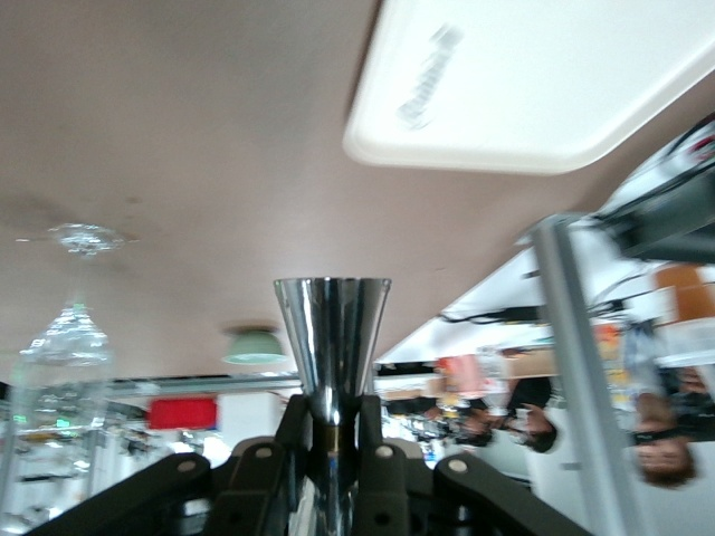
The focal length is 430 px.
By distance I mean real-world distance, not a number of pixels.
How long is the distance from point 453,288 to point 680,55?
50.7 centimetres

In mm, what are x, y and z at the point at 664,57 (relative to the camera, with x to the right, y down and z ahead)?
(196, -139, 278)

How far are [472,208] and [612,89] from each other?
0.183 m

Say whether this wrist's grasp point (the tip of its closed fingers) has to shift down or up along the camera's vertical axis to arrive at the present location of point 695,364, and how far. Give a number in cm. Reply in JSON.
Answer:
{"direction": "down", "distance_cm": 8.7}

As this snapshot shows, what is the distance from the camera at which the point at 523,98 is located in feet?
1.003

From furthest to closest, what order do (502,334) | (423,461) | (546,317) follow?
(502,334), (546,317), (423,461)

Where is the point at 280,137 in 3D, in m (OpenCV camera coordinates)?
(-0.061, -0.103, 0.329)

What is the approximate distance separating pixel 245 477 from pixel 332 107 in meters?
0.258

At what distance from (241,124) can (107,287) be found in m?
0.427

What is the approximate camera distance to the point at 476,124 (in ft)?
1.078

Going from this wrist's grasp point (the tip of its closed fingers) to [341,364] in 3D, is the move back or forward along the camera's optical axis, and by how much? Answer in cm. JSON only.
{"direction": "back", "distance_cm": 2.4}

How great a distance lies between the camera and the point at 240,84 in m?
0.276

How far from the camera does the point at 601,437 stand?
430 mm

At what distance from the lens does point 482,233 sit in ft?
1.757

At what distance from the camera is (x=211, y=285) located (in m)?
0.636

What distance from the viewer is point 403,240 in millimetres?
536

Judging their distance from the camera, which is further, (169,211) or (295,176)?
(169,211)

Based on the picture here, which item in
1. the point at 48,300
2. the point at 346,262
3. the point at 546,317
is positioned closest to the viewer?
the point at 546,317

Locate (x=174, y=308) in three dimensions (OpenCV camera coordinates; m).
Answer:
(-0.317, 0.061, 0.735)

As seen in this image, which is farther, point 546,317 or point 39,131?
point 546,317

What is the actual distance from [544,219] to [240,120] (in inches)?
14.12

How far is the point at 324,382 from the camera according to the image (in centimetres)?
14.1

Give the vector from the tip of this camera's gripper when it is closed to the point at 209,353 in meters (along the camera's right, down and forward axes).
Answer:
(-0.395, 0.154, 0.991)

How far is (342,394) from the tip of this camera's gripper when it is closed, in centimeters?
3.2

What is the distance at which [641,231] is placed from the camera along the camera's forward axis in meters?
0.501

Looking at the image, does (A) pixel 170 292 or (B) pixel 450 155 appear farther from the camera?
(A) pixel 170 292

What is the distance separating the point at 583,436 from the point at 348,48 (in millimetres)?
422
